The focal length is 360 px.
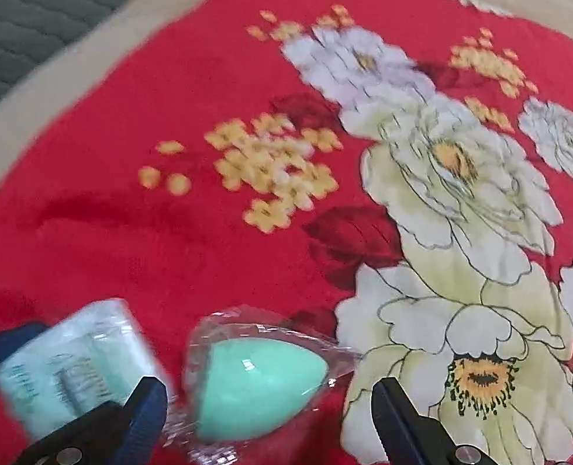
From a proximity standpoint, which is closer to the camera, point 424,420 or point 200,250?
point 424,420

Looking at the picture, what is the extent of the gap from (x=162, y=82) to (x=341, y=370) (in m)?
0.275

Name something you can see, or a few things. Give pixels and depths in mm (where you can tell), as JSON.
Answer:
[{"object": "clear wrapper", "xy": [255, 391]}, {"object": "pack", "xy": [74, 367], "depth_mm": 130}]

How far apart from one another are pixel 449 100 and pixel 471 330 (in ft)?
0.693

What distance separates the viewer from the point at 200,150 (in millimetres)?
232

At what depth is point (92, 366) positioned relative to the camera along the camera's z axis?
0.431 ft

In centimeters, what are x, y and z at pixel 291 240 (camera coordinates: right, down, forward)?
(0.3, 0.4, 19.1)

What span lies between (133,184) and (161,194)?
0.023 m

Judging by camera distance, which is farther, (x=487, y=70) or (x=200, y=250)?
(x=487, y=70)

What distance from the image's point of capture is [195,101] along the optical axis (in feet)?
0.878

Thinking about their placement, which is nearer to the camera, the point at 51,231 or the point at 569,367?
the point at 569,367

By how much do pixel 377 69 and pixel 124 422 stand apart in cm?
32.9

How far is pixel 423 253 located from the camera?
0.184m

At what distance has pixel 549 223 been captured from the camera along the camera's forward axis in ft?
0.646

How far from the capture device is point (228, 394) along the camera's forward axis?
0.369 feet

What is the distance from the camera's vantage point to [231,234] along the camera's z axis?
195mm

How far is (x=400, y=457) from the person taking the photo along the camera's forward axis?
3.18 inches

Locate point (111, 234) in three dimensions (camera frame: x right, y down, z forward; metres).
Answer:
(-0.105, -0.001, 0.201)
